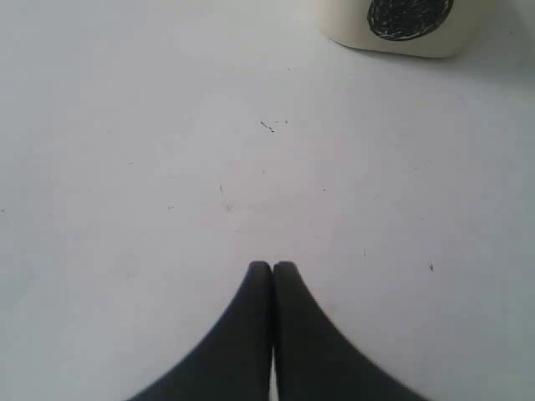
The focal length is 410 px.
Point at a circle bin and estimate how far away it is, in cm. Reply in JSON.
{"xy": [401, 25], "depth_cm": 36.1}
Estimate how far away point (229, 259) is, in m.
0.243
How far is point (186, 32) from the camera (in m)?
0.381
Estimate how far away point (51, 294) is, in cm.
22.1
